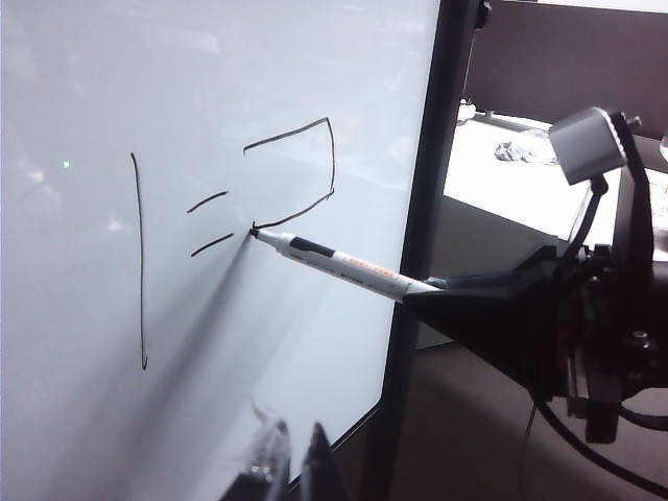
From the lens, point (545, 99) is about 53 inches away.
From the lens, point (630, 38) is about 46 inches away.
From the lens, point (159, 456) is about 12 inches away.
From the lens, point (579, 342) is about 8 inches away.
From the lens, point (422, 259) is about 19 inches away.
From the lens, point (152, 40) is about 8 inches away.
